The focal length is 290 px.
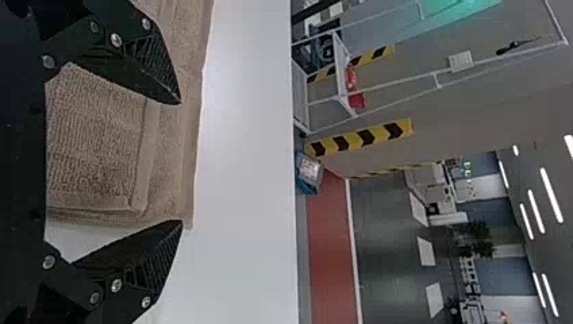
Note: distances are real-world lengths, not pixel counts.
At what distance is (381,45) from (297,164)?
1.11 m

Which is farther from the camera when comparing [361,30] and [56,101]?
[361,30]

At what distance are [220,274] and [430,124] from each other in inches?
74.36

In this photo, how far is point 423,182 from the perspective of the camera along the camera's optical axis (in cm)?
632.6

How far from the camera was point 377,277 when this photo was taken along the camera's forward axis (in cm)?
318.2

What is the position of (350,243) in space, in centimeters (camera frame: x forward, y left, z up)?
(274.4, -56.0, -77.8)

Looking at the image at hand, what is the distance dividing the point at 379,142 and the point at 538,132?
110.1 centimetres

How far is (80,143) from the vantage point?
7.37 inches

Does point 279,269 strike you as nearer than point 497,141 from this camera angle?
Yes

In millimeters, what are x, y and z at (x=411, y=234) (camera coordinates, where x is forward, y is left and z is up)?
(5363, -2213, -1352)

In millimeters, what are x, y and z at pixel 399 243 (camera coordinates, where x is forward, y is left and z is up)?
(4389, -1628, -1248)

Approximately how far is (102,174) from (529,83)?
81.07 inches

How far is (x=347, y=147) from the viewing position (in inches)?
84.76

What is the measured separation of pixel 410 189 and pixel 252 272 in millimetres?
6466

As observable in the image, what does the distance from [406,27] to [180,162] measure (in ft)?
7.56

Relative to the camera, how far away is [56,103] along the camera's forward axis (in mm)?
181

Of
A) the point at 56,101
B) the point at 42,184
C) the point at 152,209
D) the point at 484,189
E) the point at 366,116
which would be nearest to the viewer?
the point at 42,184

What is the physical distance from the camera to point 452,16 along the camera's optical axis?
1959 millimetres

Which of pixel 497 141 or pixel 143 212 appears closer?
pixel 143 212

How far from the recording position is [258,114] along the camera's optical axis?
0.38 meters

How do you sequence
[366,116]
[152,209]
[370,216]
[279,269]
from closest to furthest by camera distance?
[152,209]
[279,269]
[366,116]
[370,216]

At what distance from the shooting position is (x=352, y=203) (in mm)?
3013

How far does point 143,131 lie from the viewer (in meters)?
0.23
